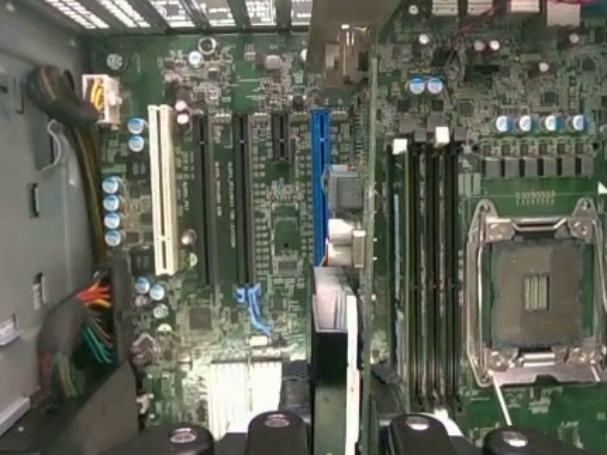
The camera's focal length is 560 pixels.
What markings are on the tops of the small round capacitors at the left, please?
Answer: Blue and silver areas.
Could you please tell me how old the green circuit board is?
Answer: Can't tell from the photo.
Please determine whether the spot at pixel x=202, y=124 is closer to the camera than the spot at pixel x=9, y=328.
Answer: No.
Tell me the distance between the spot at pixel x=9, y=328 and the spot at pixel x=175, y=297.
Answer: 9.5 cm.
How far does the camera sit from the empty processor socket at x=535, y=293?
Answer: 30.1 cm.
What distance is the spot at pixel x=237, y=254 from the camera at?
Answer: 29.6 cm.
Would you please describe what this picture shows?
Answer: It shows the inside of a computer case from above, with a green motherboard, expansion slots, memory slots, a metal-framed processor socket and dark gripper parts along the bottom edge.
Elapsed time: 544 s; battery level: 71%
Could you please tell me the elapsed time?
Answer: The elapsed time is 544 s.
